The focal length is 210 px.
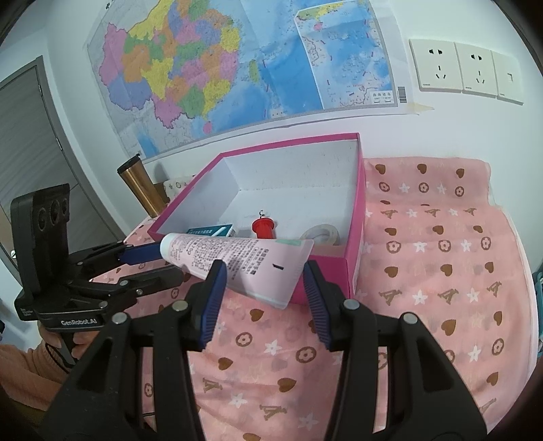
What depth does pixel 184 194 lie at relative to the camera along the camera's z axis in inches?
14.26

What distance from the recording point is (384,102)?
0.263 metres

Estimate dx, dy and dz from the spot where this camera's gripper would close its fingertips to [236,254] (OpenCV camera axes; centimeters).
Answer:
(-1.9, -0.9, 0.9)

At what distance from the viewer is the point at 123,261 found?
7.15 inches

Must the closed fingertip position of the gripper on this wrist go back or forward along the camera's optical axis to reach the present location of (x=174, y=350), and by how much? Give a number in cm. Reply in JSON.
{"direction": "back", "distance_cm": 7.7}

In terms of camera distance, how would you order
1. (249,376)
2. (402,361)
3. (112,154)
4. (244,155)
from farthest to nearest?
(112,154), (244,155), (249,376), (402,361)

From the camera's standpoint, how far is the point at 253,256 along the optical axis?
0.131 m

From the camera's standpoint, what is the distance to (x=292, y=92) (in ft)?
1.066

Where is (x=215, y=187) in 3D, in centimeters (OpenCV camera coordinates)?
(-10.0, -5.4, 42.8)

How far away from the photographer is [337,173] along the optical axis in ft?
1.183

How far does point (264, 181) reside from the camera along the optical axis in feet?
1.470

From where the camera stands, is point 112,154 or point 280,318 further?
point 112,154

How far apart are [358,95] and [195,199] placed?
1.139 feet

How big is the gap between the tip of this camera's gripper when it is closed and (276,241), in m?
0.021

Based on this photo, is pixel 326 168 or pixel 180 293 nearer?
pixel 180 293

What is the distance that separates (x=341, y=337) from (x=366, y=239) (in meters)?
0.238

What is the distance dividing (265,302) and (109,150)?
41.87 inches

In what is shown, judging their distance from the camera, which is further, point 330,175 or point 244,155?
point 244,155

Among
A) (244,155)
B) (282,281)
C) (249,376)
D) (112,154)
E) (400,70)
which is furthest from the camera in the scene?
(112,154)

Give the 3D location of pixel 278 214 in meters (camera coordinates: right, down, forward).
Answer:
(0.028, 0.003, 0.380)

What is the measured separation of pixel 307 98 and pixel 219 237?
294 millimetres

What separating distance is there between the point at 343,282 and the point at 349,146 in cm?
23.7

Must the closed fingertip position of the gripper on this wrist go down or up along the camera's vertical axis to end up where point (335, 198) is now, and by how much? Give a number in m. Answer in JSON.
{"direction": "up", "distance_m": 0.063}

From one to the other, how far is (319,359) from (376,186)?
0.299 metres

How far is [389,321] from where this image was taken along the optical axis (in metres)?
0.066

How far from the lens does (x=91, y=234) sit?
44.18 inches

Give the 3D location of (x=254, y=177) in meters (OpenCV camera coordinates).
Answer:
(-0.020, -0.077, 0.453)
